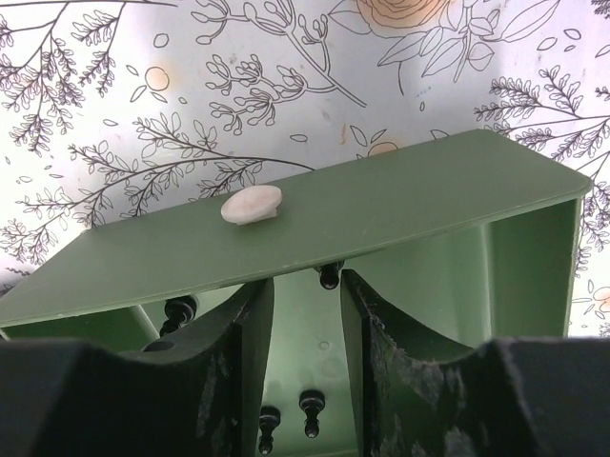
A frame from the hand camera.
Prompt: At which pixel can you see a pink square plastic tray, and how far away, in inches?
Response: I can't tell, because I don't see any pink square plastic tray.

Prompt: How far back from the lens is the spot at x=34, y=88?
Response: Depth: 5.7 inches.

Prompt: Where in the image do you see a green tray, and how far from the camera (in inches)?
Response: x=400, y=204, 4.3 inches

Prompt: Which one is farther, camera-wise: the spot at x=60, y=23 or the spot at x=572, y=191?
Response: The spot at x=60, y=23 is the more distant one.

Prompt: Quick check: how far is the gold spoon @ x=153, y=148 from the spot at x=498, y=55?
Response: I can't see the gold spoon here.

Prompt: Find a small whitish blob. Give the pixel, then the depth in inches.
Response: x=253, y=204, 4.7 inches

